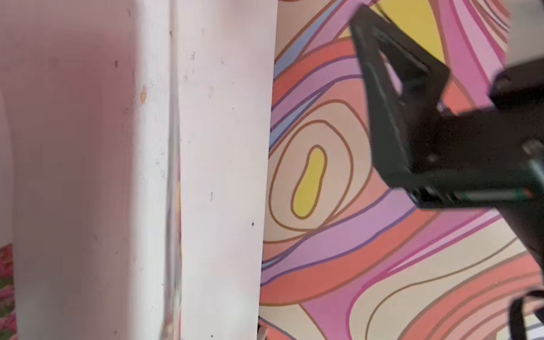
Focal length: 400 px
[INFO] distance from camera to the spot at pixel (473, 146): 9.1 inches
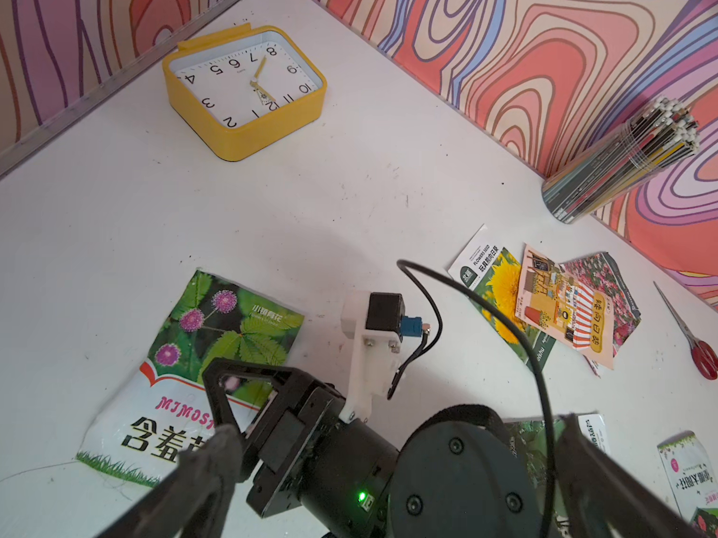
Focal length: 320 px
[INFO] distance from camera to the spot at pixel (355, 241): 14.5 inches
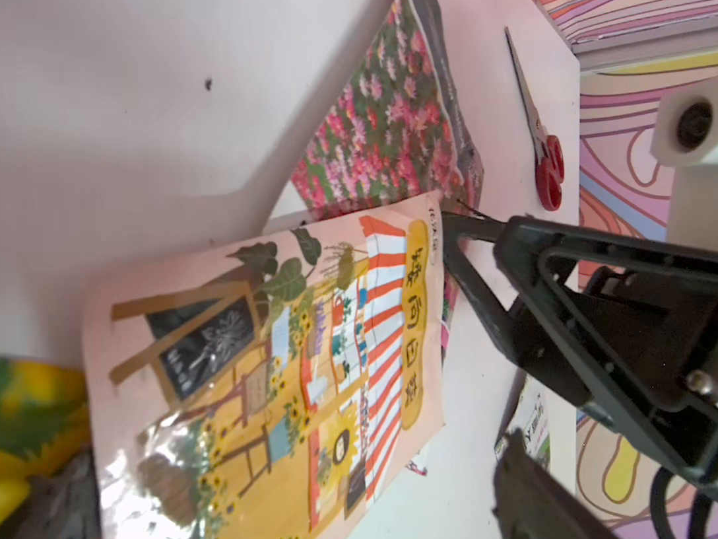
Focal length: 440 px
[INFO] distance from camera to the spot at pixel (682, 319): 6.9 inches
